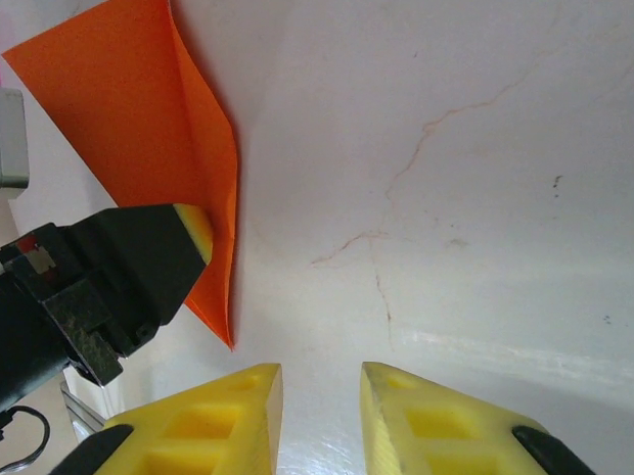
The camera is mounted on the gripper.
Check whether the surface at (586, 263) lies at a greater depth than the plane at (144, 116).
No

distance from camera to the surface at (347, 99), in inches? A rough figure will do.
Approximately 6 in

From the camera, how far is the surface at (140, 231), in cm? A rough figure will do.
Approximately 18 cm

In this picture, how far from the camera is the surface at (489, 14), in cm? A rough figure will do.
Approximately 11 cm

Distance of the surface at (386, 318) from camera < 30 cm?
Yes

